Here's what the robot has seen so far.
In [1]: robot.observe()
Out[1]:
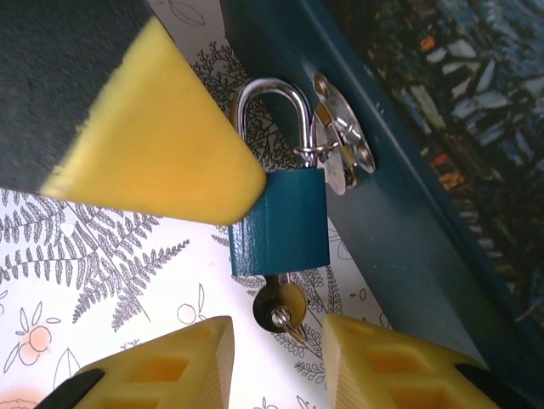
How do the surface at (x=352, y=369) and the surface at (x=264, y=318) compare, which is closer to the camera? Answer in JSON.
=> {"answer": "surface at (x=352, y=369)"}
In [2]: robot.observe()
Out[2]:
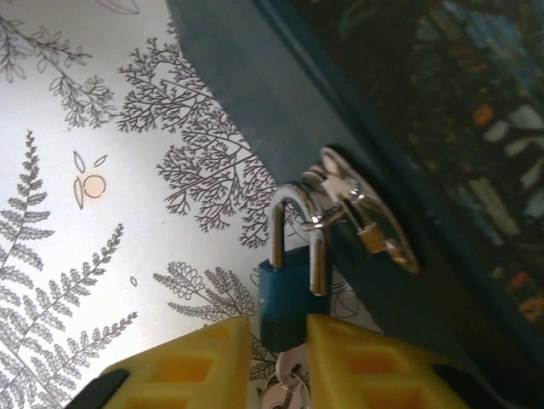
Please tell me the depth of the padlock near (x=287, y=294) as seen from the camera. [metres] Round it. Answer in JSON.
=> {"answer_m": 0.09}
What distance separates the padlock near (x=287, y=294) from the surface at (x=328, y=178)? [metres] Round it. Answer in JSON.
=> {"answer_m": 0.04}
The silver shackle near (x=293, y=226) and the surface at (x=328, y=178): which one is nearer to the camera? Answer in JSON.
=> {"answer": "surface at (x=328, y=178)"}
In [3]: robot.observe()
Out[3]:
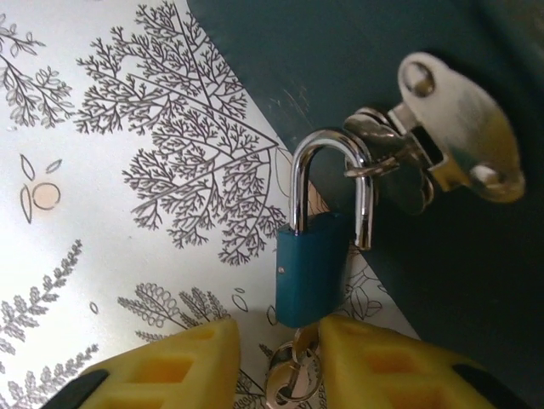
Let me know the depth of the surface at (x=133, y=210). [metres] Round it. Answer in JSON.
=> {"answer_m": 0.09}
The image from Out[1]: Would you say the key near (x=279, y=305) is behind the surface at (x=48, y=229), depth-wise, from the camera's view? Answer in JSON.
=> {"answer": false}
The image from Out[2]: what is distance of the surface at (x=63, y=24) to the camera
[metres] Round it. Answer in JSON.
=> {"answer_m": 0.11}
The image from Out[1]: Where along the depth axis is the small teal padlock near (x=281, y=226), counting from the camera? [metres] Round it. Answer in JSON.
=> {"answer_m": 0.08}
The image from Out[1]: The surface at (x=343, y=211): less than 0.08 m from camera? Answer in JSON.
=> {"answer": false}
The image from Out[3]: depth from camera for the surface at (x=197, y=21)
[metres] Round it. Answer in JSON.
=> {"answer_m": 0.11}
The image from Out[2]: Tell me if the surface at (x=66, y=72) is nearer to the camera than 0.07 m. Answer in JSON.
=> {"answer": false}
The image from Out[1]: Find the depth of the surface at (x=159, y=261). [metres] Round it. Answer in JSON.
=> {"answer_m": 0.14}
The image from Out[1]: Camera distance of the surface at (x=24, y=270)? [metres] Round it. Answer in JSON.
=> {"answer_m": 0.15}
